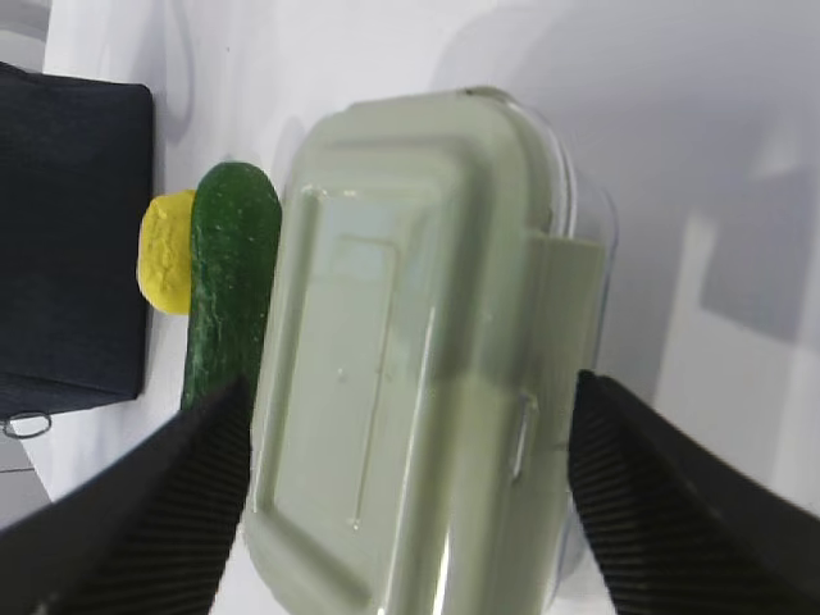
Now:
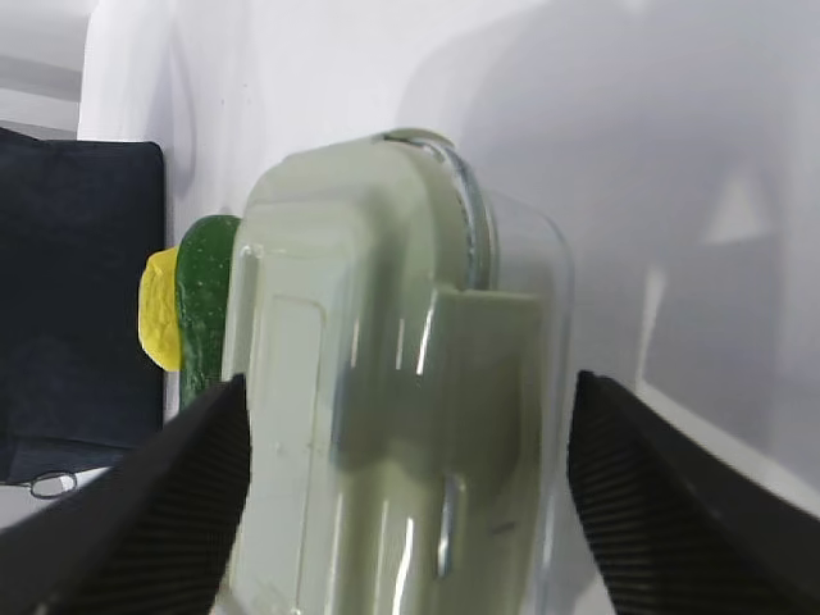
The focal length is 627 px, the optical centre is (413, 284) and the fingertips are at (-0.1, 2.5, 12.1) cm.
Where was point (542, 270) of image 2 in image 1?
[594, 225]
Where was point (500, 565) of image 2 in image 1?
[553, 479]
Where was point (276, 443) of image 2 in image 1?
[338, 370]
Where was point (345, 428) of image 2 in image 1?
[422, 354]
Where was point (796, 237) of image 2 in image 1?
out of view
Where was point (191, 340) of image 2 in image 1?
[205, 282]
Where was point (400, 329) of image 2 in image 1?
[488, 268]
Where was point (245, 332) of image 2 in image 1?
[301, 269]
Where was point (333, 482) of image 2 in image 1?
[406, 403]
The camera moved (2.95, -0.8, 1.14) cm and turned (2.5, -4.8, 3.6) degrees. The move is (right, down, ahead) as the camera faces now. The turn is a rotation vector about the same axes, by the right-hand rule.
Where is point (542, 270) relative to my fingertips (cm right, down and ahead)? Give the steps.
In image 1: (594, 225)
Lens distortion: small
With the camera's turn undone = (594, 225) rotated by (-2.5, 4.8, -3.6) degrees = (648, 238)
Parallax in x = 648 - 542 = 106 px
Pixels from centre = 648 - 413 = 235 px
Depth = (focal length × move right - pixels from centre × move ahead) / parallax = (627 × 2.95 - 235 × 1.14) / 106 = (1849.65 - 267.9) / 106 = 1581.75 / 106 = 14.9 cm
Right of the camera = (x - centre x) × depth / focal length = (542 - 413) × 14.9 / 627 = 3.1 cm
Down from the camera = (y - centre y) × depth / focal length = (270 - 284) × 14.9 / 627 = -0.3 cm
From the fingertips = (right, down, depth) - fingertips = (3.1, -0.3, 14.9) - (-0.1, 2.5, 12.1) = (3.2, -2.8, 2.8) cm
Between the fingers? no
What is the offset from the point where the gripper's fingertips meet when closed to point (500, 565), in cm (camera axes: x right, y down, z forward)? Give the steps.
In image 1: (553, 479)
Lens distortion: small
With the camera's turn undone = (553, 479) rotated by (-2.5, 4.8, -3.6) degrees = (625, 503)
Parallax in x = 625 - 500 = 125 px
Pixels from centre = 625 - 413 = 212 px
Depth = (focal length × move right - pixels from centre × move ahead) / parallax = (627 × 2.95 - 212 × 1.14) / 125 = (1849.65 - 241.68) / 125 = 1607.97 / 125 = 12.9 cm
Right of the camera = (x - centre x) × depth / focal length = (500 - 413) × 12.9 / 627 = 1.8 cm
Down from the camera = (y - centre y) × depth / focal length = (565 - 284) × 12.9 / 627 = 5.8 cm
From the fingertips = (right, down, depth) - fingertips = (1.8, 5.8, 12.9) - (-0.1, 2.5, 12.1) = (1.9, 3.3, 0.8) cm
Between the fingers? no
